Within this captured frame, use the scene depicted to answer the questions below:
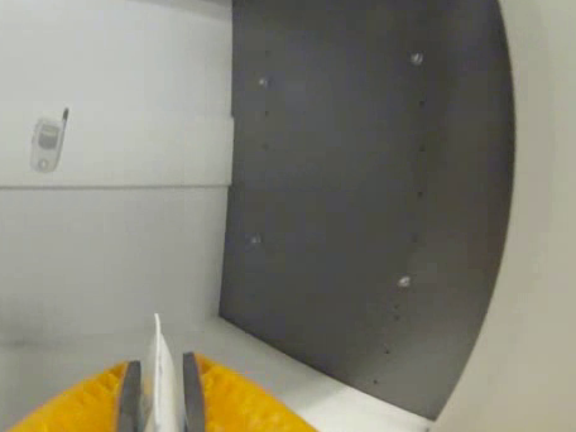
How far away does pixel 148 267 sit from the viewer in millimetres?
367

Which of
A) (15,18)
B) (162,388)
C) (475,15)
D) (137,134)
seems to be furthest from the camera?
(137,134)

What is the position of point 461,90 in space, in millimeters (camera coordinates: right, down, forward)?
(116, -82, 229)

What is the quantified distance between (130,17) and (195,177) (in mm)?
188

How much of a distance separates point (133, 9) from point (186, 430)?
0.375 meters

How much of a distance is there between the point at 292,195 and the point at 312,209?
0.089 ft

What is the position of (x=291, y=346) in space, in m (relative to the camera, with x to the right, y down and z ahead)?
(0.010, 0.137, 0.360)

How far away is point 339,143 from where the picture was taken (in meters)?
0.309

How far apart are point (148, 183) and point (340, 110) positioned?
0.606 ft

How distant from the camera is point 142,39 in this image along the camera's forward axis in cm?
32.0

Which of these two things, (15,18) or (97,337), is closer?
(15,18)

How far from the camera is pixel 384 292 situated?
0.941 ft

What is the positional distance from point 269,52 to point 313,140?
0.111 meters

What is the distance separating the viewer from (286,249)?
0.359 metres

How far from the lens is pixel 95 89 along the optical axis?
297 mm

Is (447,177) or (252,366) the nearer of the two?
(447,177)

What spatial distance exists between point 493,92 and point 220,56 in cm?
28.2

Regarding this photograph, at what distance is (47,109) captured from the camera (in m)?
0.271

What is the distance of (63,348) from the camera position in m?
0.308

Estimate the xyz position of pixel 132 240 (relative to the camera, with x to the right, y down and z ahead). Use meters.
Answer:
(-0.141, 0.028, 0.349)

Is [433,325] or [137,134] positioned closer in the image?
[433,325]

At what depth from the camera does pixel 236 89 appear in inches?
15.45

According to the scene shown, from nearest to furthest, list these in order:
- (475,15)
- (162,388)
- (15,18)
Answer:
1. (162,388)
2. (475,15)
3. (15,18)
